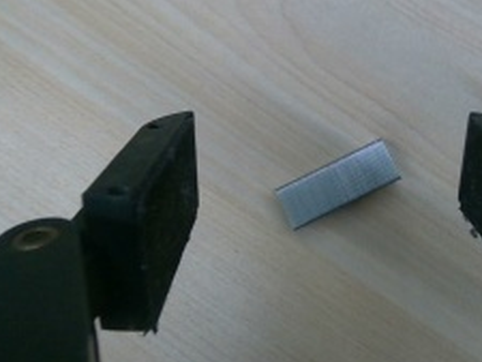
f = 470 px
Could you tell me how long the grey staple strip is in the real world?
A: 17 mm
B: 33 mm
B
For a two-finger grasp, how wide is the grey staple strip?
11 mm
Work out how far the grey staple strip is from the camera's viewpoint.
A: 251 mm
B: 132 mm
C: 70 mm
B
